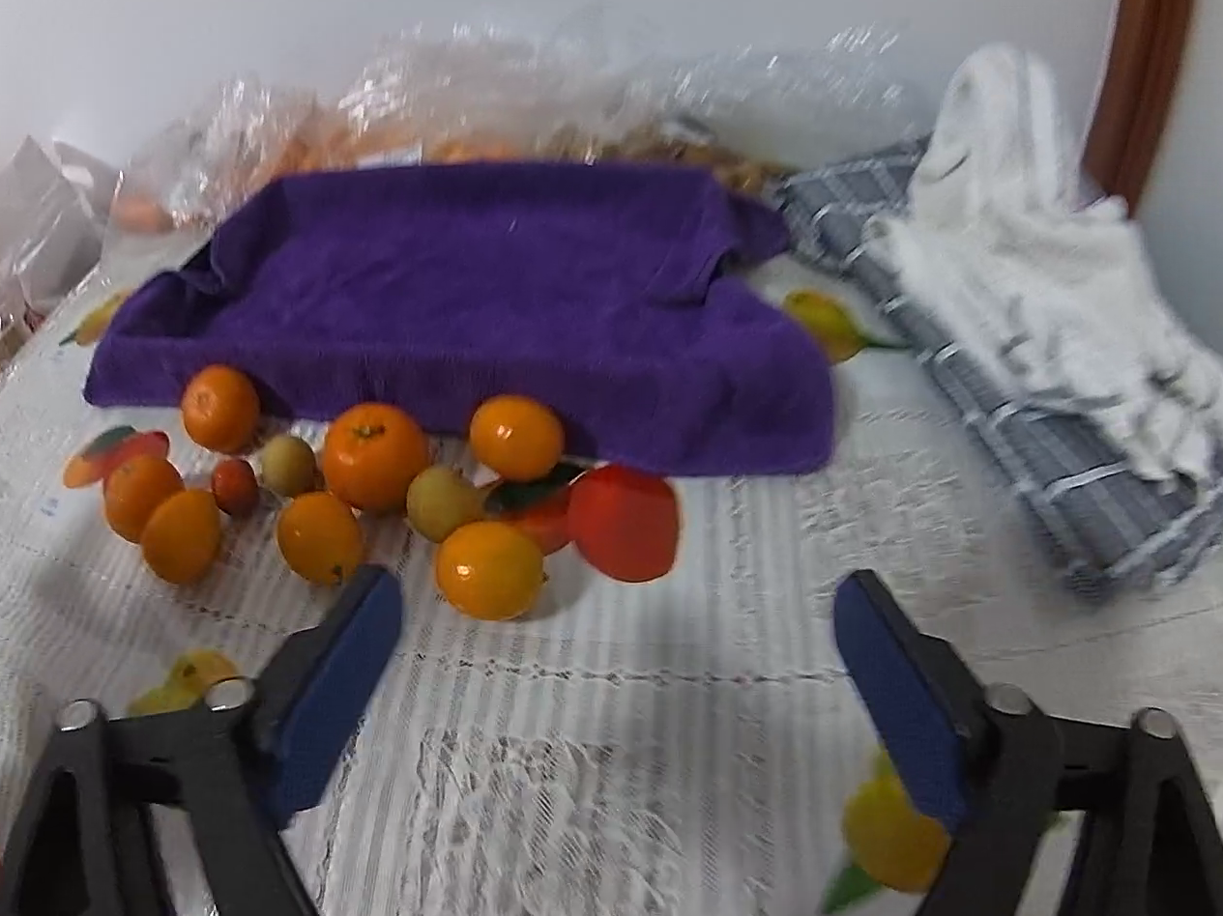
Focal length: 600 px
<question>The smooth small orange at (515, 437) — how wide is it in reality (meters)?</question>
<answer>Roughly 0.036m</answer>
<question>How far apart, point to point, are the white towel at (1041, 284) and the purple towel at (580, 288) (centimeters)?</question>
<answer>Roughly 23.9cm</answer>
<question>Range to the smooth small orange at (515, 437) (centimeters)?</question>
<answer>Roughly 21.6cm</answer>
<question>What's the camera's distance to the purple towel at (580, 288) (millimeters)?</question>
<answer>Roughly 318mm</answer>
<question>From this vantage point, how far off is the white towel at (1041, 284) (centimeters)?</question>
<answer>Roughly 22.6cm</answer>
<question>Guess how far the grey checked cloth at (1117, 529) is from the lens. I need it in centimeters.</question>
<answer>Roughly 17.3cm</answer>
